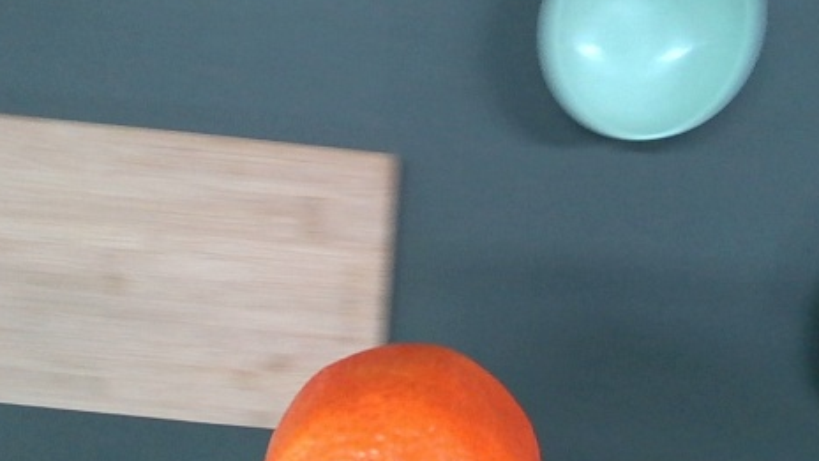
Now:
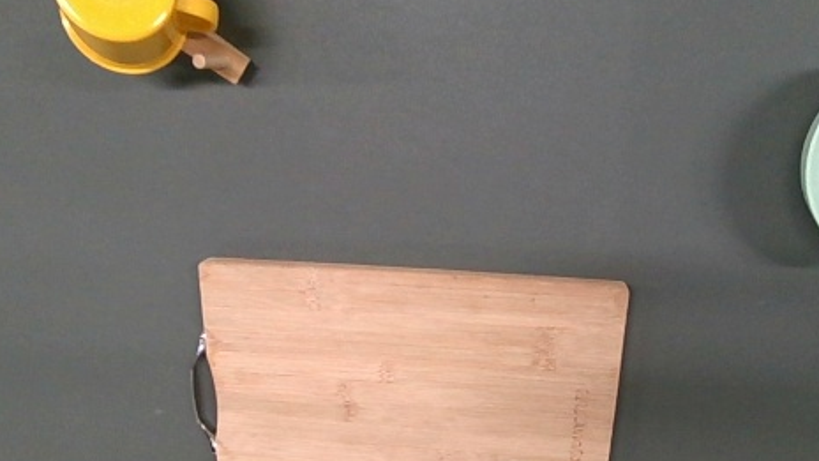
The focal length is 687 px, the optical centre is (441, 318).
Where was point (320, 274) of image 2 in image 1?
[74, 132]
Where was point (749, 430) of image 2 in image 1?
[515, 310]
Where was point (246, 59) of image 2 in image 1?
out of view
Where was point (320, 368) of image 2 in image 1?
[80, 235]
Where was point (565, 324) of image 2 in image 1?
[331, 193]
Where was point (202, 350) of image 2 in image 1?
out of view
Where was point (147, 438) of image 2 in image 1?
out of view
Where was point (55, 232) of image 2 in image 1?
out of view
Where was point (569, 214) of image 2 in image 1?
[334, 79]
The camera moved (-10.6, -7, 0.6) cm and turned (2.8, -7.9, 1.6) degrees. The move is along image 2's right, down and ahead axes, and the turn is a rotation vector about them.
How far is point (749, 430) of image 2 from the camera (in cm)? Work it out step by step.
Match in image 1: (515, 310)
Lens distortion: small
Corrected for the turn = (515, 310) rotated by (-2.8, 7.9, -1.6) degrees = (613, 340)
Parallax in x = 613 - 749 = -136 px
Pixels from centre = 613 - 441 = 172 px
Depth = (focal length * move right - pixels from centre * move ahead) / parallax = (687 * (-10.6) - 172 * 0.6) / (-136) = (-7282.2 - 103.2) / (-136) = -7385.4 / (-136) = 54.3 cm
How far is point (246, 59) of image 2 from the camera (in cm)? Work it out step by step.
Match in image 1: out of view, so can't triangulate
Estimated depth: about 48.3 cm
